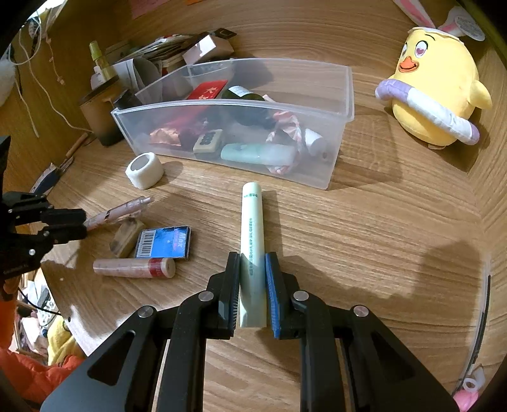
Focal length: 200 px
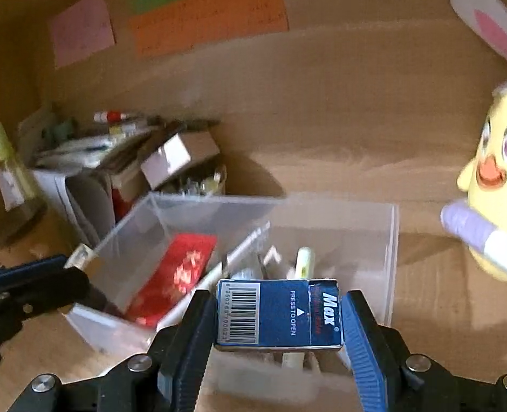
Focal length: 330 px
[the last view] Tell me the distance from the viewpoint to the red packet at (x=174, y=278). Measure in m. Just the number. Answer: 0.301
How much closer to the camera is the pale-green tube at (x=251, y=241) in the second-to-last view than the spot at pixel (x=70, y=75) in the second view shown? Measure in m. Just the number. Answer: 0.327
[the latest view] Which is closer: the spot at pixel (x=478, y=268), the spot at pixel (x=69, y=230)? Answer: spot at pixel (x=478, y=268)
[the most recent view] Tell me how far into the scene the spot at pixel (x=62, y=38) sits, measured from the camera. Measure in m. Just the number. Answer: 0.414
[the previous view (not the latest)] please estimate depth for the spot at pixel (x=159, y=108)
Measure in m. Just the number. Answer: 0.150
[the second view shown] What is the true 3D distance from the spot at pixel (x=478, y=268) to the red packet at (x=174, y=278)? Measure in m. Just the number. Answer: 0.291
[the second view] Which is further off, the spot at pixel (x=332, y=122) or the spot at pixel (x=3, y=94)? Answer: spot at pixel (x=3, y=94)
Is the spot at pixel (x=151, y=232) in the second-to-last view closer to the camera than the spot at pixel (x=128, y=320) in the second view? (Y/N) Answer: Y
